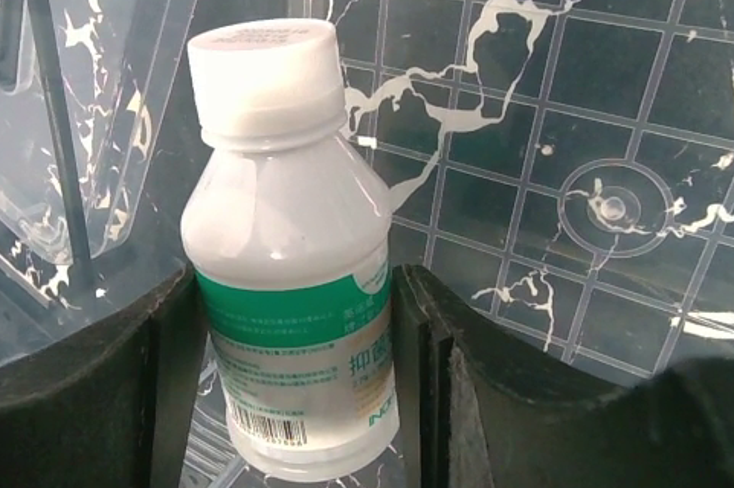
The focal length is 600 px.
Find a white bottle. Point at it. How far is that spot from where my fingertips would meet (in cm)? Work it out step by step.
Where the fingertips would meet: pixel (301, 270), depth ≈ 14.9 cm
White bottle: pixel (287, 215), depth ≈ 11.1 cm
Forward = object depth − fingertip depth = 11.1 − 14.9 = -3.8 cm
Right of the fingertips ≈ 0.0 cm
Down from the fingertips ≈ -1.4 cm
Distance = √(forward² + right² + down²) = √((-3.8)² + 0.0² + (-1.4)²) = 4.0 cm
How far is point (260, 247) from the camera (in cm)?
11.2
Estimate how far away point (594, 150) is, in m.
0.14
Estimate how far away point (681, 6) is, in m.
0.12
